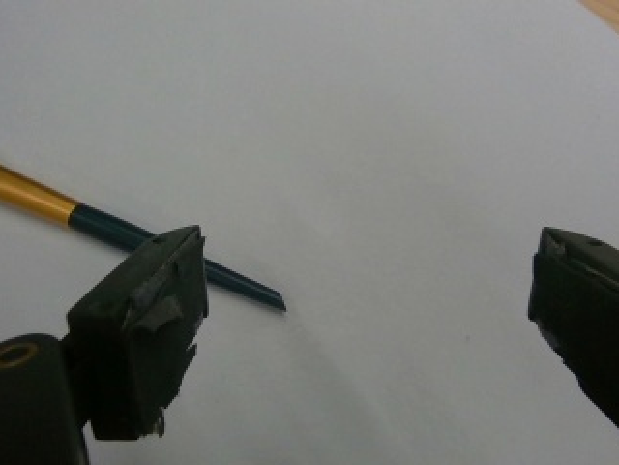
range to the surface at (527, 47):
29.4 centimetres.
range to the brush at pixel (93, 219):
18.9 centimetres.
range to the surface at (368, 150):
23.7 centimetres.
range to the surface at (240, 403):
17.3 centimetres.
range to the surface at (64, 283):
18.7 centimetres.
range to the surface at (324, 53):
26.6 centimetres.
